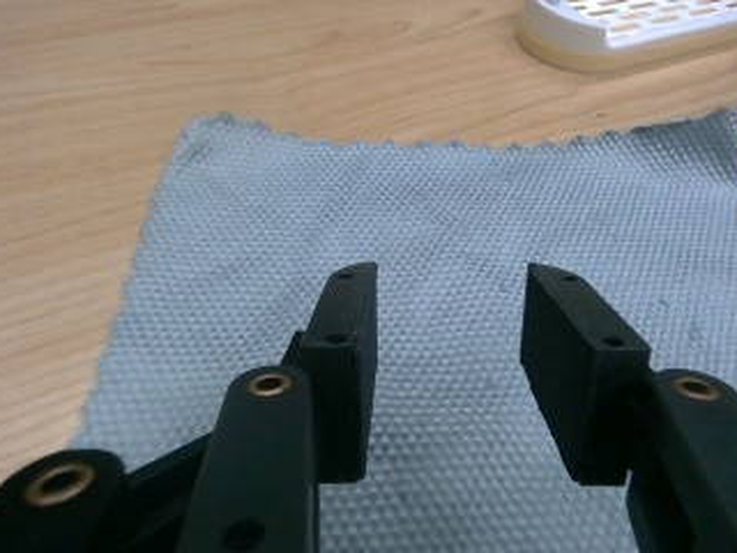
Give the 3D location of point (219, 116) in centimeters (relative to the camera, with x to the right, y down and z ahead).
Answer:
(-6.5, -7.1, 22.6)

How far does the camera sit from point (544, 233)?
18.7 cm

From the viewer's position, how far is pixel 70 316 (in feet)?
0.536

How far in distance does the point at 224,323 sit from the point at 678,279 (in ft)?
0.521

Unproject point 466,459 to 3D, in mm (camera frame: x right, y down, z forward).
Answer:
(27, 50, 134)

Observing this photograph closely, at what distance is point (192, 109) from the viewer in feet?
0.762

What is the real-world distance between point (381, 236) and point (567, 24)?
157mm

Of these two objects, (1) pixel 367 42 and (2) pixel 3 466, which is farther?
(1) pixel 367 42

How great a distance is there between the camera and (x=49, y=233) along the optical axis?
184mm

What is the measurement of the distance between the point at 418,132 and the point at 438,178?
1.26 inches

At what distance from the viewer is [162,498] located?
0.210 ft

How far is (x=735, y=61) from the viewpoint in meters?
0.273

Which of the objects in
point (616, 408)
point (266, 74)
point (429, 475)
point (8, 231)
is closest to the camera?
point (616, 408)

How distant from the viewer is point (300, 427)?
0.202ft

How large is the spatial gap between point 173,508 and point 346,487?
74 millimetres

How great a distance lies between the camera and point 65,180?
0.201 m

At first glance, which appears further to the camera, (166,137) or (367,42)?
(367,42)

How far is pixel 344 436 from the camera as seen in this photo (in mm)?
78

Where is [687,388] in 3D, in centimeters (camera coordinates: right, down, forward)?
(4.4, 1.5, 6.5)

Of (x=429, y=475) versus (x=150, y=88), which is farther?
(x=150, y=88)

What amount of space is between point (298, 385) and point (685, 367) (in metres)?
0.136

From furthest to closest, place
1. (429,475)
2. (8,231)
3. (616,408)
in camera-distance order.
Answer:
(8,231) > (429,475) > (616,408)

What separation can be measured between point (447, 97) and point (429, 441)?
0.170 metres
